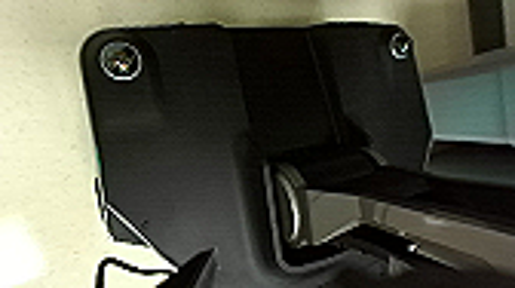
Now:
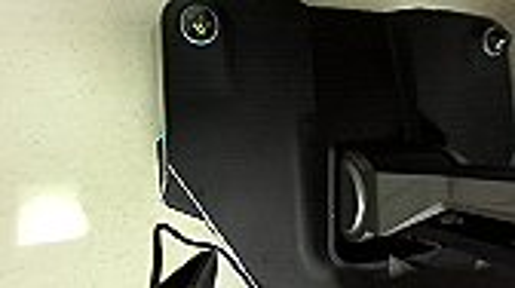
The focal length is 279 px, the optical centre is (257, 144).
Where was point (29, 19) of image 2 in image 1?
out of view
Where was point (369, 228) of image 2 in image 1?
[306, 236]
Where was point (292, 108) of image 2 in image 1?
[226, 130]
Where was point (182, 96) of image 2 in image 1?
[113, 132]
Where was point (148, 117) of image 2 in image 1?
[88, 149]
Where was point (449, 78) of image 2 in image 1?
[366, 82]
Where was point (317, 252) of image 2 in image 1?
[265, 260]
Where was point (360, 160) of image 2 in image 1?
[290, 173]
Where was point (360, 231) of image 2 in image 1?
[298, 239]
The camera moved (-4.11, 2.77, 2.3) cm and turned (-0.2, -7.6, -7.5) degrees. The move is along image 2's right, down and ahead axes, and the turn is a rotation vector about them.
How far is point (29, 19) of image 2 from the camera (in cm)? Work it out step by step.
Match in image 1: out of view, so can't triangulate
Depth ≈ 61.6 cm
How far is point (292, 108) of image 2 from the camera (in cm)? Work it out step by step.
Match in image 1: (226, 130)
Lens distortion: small
With the camera's turn undone = (226, 130) rotated by (0.2, 7.6, 7.5) degrees = (265, 128)
Parallax in x = 265 - 292 = -27 px
Pixels from centre = 265 - 257 = 8 px
Depth = (focal length * move right - pixels from centre * move ahead) / parallax = (279 * (-4.11) - 8 * 2.3) / (-27) = (-1146.69 - 18.4) / (-27) = -1165.09 / (-27) = 43.2 cm
